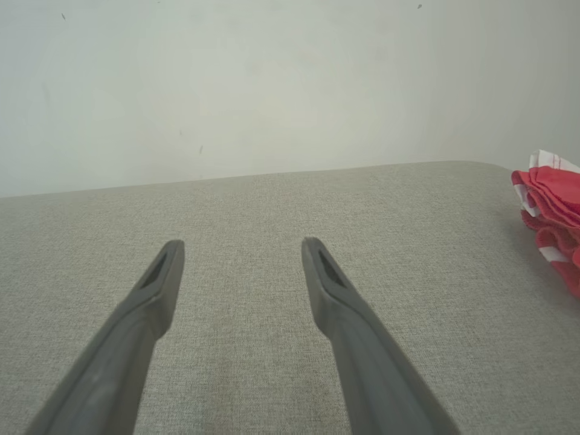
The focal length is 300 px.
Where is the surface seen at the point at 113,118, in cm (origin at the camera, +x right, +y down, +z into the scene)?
(-33.9, -19.4, 54.5)

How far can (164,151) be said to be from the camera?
58.4 cm

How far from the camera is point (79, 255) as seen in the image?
266 mm

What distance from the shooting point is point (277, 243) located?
0.278m

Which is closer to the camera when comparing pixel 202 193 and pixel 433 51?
pixel 202 193

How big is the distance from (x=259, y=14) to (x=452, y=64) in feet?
1.120

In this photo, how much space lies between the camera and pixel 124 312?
0.073 metres

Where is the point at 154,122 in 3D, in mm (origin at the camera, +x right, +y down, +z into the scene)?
(-260, -185, 557)

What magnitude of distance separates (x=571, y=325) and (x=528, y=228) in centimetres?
12.4

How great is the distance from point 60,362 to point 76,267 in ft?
0.333

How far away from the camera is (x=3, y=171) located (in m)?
0.565

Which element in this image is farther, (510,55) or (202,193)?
(510,55)

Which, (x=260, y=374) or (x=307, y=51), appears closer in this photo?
(x=260, y=374)

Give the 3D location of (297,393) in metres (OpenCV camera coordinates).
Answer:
(0.005, 0.102, 0.164)

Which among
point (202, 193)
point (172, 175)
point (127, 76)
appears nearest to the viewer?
point (202, 193)

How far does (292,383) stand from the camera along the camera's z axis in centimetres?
16.8

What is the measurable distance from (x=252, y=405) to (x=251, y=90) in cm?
51.8

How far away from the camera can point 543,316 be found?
0.695 feet

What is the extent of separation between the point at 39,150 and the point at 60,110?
0.104 meters

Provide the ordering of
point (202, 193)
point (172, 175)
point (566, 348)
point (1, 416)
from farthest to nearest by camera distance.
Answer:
point (172, 175)
point (202, 193)
point (566, 348)
point (1, 416)

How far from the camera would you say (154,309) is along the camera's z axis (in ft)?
0.261

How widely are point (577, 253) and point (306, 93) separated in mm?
462

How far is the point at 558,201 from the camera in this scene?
0.242 meters
